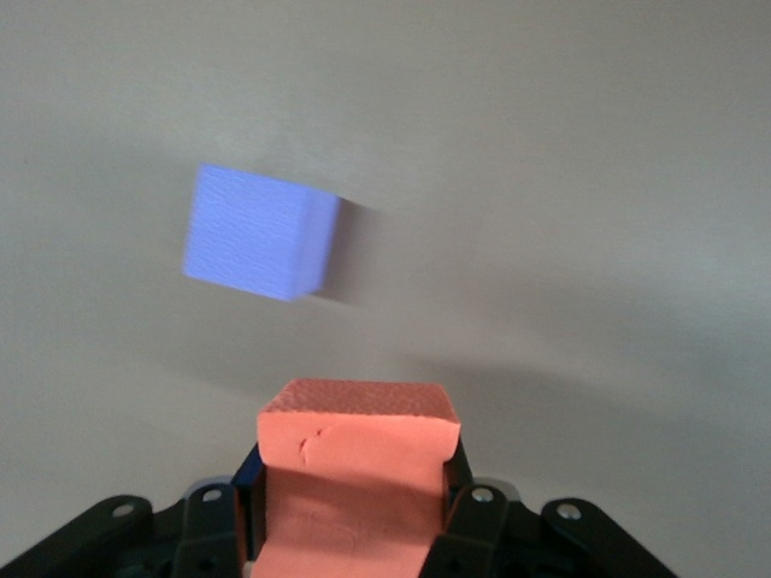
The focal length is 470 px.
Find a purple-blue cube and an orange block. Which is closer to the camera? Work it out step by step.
Purple-blue cube: at (260, 234), depth ≈ 24.0 cm
Orange block: at (354, 452), depth ≈ 12.7 cm
Comparison: 12.7 < 24.0
Closer: orange block
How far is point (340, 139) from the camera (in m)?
0.286
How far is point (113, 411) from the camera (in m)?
0.337
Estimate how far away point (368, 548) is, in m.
0.128
